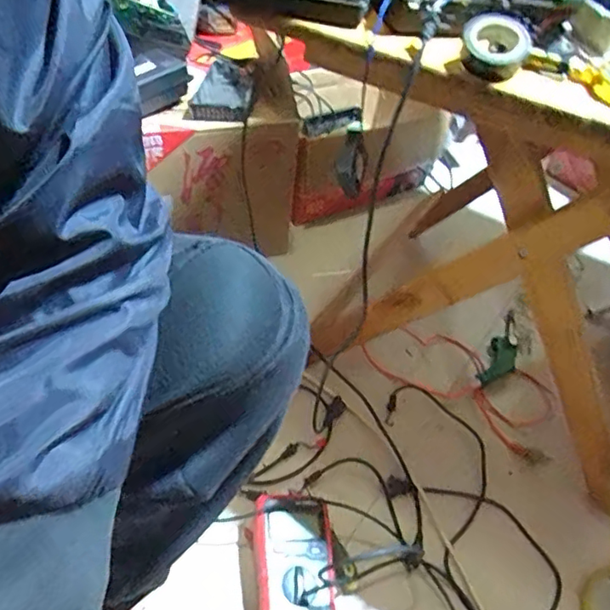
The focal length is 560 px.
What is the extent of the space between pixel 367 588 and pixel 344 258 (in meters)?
0.610

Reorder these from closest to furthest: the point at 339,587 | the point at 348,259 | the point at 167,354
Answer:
the point at 167,354
the point at 339,587
the point at 348,259

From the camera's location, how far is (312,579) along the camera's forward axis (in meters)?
0.638

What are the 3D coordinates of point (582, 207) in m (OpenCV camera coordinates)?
(0.256, -0.090, 0.518)

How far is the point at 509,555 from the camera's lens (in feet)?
2.421

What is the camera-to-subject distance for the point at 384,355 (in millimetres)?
956

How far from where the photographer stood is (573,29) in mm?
489

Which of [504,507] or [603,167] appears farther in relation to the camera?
[504,507]

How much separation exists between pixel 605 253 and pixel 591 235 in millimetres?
645

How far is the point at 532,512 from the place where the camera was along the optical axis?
0.765 meters

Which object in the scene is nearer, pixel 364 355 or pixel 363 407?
pixel 363 407

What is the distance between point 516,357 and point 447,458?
0.259 m

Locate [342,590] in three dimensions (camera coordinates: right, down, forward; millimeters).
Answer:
(45, 342, 671)

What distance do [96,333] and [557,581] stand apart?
710 millimetres

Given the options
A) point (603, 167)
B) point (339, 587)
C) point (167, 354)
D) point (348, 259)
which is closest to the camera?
point (167, 354)

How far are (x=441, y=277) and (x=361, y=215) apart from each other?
427 mm

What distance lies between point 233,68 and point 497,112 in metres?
0.642

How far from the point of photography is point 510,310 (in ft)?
3.406

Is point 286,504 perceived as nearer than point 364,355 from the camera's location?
Yes

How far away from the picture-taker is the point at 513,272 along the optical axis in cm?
63.0

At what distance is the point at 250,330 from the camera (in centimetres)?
32.2

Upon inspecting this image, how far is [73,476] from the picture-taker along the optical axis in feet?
0.753

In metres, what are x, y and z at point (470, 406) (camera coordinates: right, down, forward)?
(0.263, 0.160, 0.888)
